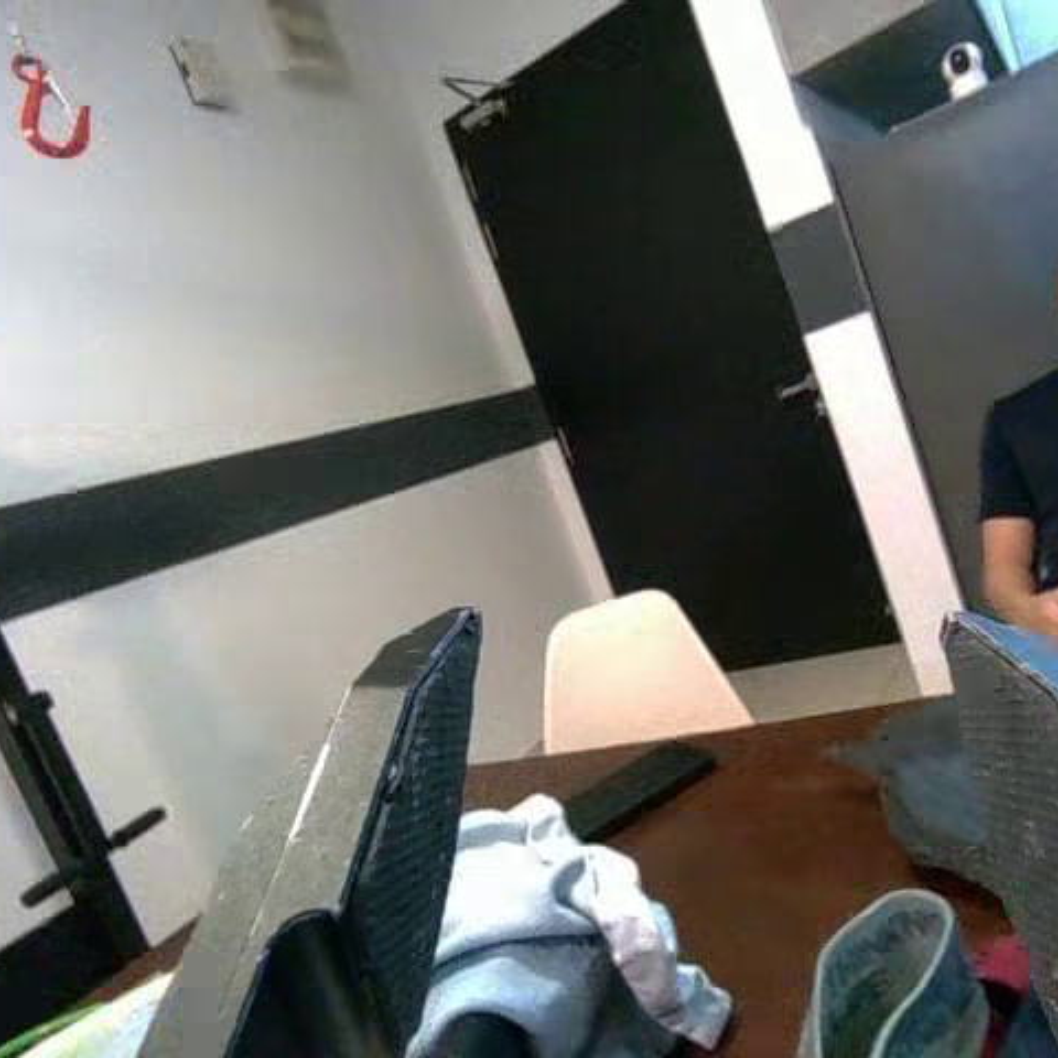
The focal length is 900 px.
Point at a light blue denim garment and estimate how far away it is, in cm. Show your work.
Position in the image: (869, 1012)
Opposite edges: (816, 974), (973, 974)
Size in pixels = 973 − 816 = 157 px
Physical size ≈ 3.9 cm
Depth = focal length × physical size ÷ size in pixels = 900 × 3.9 ÷ 157 = 22.4 cm
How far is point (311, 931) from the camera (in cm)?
6.4
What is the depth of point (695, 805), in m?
0.680
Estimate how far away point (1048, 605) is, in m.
1.096
